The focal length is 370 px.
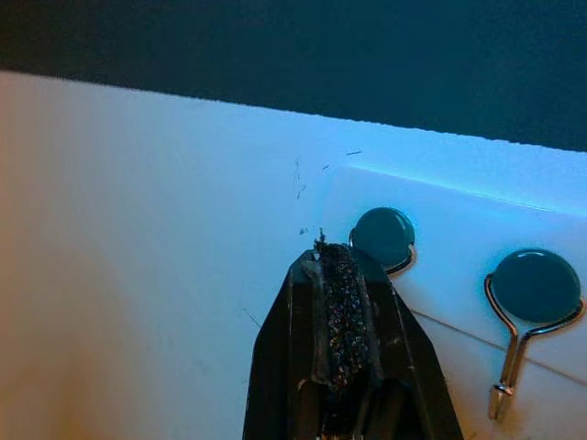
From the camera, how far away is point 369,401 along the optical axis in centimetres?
6.7

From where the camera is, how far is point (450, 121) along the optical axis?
0.362ft

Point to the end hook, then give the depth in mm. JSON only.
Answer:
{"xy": [384, 241], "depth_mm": 114}

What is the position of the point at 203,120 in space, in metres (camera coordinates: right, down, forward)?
(-0.042, -0.044, 0.173)

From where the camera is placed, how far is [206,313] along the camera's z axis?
0.164 metres

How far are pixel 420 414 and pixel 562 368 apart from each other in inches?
2.07

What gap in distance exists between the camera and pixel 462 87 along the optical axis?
10.9 cm

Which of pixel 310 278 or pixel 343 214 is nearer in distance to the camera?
pixel 310 278

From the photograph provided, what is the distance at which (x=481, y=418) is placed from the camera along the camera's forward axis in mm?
100

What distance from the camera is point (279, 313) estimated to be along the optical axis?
0.265 ft

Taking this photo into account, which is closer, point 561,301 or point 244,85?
point 561,301

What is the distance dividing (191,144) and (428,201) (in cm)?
11.5

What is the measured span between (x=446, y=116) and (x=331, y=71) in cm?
4.5

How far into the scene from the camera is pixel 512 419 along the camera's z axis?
0.316 feet

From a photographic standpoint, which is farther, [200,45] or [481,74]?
[200,45]

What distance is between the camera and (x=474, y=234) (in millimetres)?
103

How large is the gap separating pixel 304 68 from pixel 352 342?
106 millimetres

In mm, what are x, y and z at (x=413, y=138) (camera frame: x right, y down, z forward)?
(37, -24, 116)
